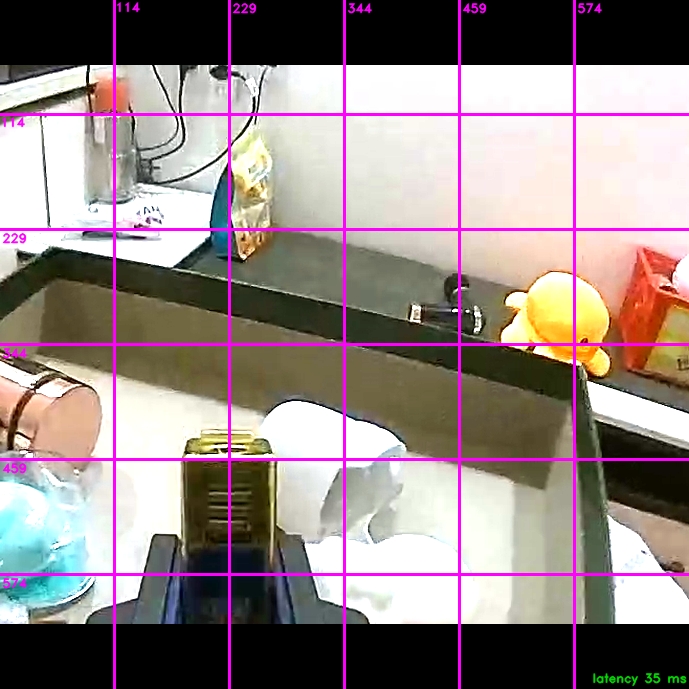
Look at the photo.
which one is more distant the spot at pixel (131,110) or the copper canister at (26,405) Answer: spot at pixel (131,110)
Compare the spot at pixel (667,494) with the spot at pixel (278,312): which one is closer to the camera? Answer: spot at pixel (278,312)
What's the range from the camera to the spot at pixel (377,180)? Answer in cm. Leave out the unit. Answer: 124.2
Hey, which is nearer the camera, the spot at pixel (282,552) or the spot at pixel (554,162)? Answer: spot at pixel (282,552)
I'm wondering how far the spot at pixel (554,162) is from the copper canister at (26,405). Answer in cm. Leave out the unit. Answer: 111.6
